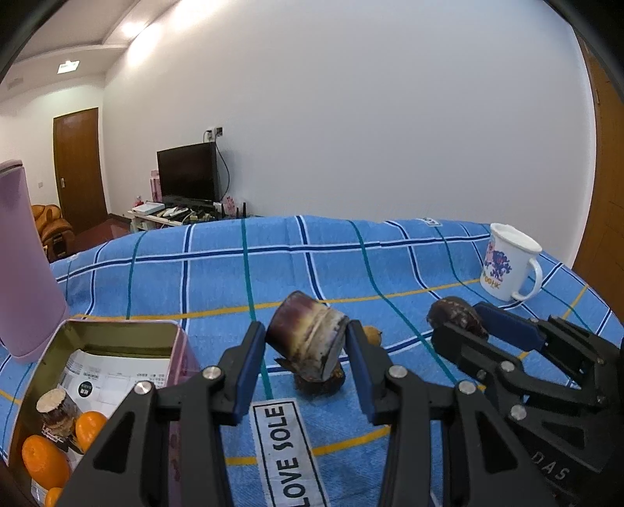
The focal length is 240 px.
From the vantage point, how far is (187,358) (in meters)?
0.15

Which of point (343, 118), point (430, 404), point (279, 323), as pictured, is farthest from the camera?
point (343, 118)

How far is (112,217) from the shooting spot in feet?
9.79

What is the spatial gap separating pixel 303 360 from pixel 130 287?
0.25 metres

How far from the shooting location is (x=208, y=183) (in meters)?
1.52

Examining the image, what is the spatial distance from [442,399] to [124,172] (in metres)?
3.55

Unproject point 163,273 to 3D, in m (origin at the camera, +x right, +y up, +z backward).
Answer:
(-0.173, -0.008, -0.254)

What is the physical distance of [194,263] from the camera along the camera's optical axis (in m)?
0.27

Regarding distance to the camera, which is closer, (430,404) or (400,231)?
(430,404)

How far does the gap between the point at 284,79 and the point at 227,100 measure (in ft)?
1.56

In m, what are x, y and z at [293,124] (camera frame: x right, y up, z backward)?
(-0.072, 0.832, -1.216)

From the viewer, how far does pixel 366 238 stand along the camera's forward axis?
32.2cm

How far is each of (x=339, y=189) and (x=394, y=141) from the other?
0.41 m

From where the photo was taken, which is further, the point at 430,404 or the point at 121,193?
the point at 121,193

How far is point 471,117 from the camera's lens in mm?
777

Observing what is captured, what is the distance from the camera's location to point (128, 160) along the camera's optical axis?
2.15 m

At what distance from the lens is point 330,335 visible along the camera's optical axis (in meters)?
0.10

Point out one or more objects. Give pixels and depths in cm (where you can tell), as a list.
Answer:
- dark brown fruit (323,386)
- open tin box (117,332): 15.7 cm
